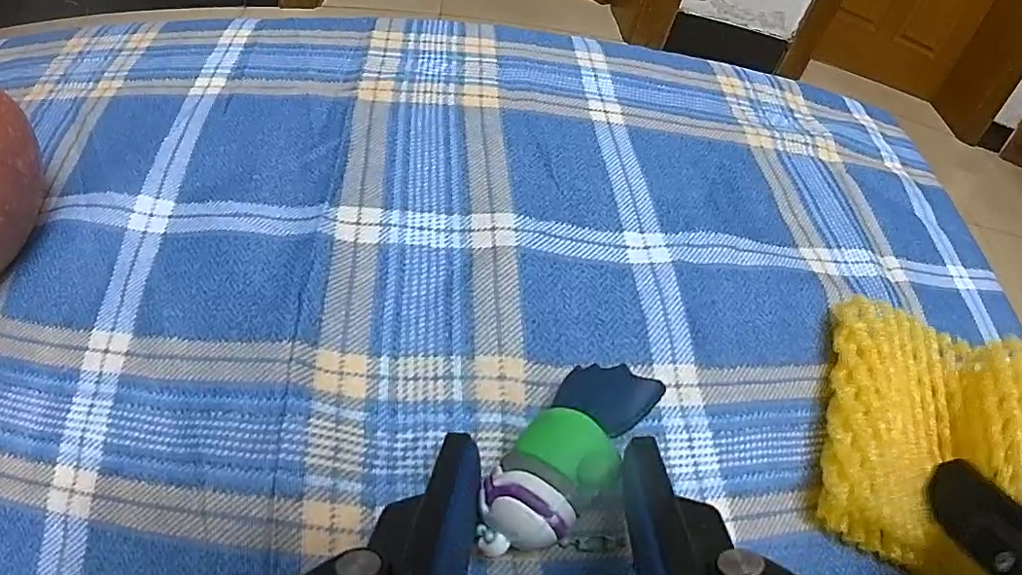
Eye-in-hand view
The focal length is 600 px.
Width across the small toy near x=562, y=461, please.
0.020 metres.

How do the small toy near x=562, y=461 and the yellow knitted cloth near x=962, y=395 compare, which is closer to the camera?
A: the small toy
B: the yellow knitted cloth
A: the small toy

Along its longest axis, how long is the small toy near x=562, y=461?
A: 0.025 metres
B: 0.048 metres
B: 0.048 metres

